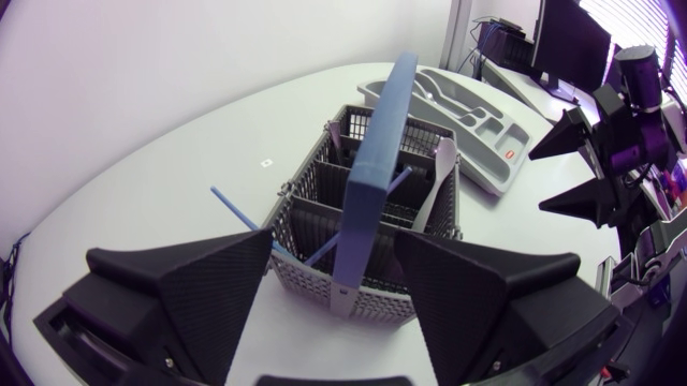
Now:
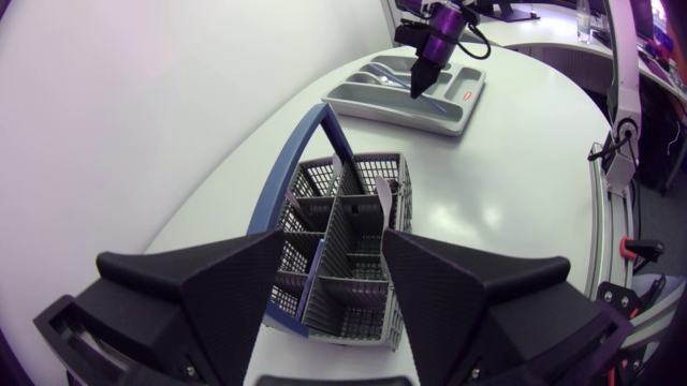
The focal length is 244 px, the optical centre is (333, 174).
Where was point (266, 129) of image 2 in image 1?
[277, 93]
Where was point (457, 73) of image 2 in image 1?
[508, 127]
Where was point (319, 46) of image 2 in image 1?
[366, 32]
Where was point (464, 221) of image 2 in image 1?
hidden
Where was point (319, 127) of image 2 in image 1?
hidden
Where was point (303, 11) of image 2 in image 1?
out of view
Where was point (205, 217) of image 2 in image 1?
[167, 170]
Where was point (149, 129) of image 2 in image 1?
[146, 39]
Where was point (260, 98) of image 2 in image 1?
[283, 56]
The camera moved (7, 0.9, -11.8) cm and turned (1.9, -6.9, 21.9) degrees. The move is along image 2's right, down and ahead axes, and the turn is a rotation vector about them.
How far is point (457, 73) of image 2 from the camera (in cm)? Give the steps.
In image 1: (508, 127)
Lens distortion: too large to triangulate
Depth by eye ≈ 52.2 cm
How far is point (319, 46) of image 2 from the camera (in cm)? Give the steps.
In image 1: (366, 32)
Lens distortion: too large to triangulate
Depth by eye ≈ 86.2 cm
